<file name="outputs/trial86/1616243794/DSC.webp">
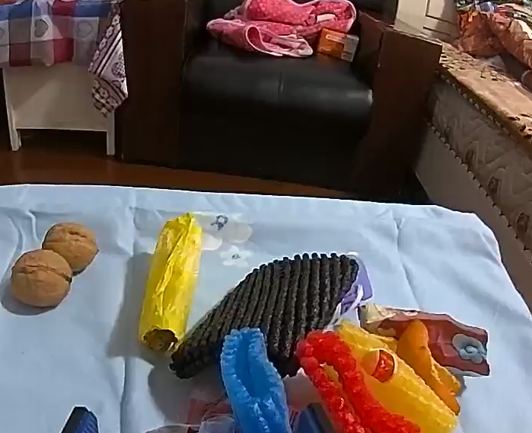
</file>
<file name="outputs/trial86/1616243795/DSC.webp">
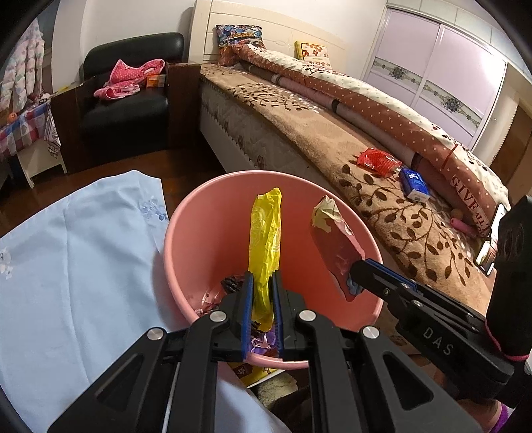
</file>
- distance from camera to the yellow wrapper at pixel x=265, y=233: 5.0 in
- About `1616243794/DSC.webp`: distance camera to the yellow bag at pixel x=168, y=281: 10.3 in
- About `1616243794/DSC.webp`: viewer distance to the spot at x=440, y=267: 14.6 in
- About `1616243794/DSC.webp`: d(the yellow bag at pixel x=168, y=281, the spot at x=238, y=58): 48.1 in
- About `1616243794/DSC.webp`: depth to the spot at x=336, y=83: 53.0 in
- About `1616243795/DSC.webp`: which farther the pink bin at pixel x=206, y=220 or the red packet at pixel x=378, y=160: the red packet
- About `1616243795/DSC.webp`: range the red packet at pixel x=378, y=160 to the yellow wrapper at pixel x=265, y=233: 14.5 in
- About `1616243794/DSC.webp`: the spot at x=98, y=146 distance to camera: 61.3 in
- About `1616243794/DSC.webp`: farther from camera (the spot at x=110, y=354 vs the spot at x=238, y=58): the spot at x=238, y=58
